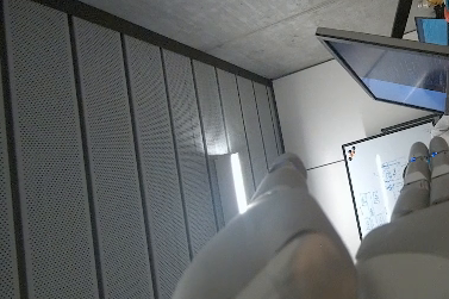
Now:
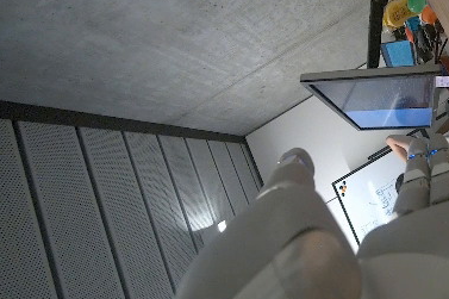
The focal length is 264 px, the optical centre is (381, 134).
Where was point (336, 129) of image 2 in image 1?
[358, 92]
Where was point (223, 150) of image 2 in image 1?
[249, 88]
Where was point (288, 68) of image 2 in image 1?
[322, 22]
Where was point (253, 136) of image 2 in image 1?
[279, 82]
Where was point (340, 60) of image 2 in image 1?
[375, 26]
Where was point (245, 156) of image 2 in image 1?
[269, 99]
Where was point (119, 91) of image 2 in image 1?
[162, 8]
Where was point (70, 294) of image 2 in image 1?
[96, 179]
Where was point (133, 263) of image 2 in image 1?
[152, 168]
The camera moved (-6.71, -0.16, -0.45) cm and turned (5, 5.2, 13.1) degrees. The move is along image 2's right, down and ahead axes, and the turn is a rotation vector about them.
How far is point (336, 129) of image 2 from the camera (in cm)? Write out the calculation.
Same point in image 1: (358, 92)
Lens distortion: small
With the camera's turn undone = (358, 92) rotated by (-5, -5.2, -13.1) degrees = (328, 124)
Parallax in x = 328 - 336 = -8 px, too small to triangulate
Depth ≈ 250.9 cm
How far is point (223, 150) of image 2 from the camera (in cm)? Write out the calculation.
Same point in image 1: (249, 88)
Lens distortion: small
With the camera's turn undone = (249, 88) rotated by (-5, -5.2, -13.1) degrees = (214, 145)
Parallax in x = 214 - 223 = -9 px, too small to triangulate
Depth ≈ 228.5 cm
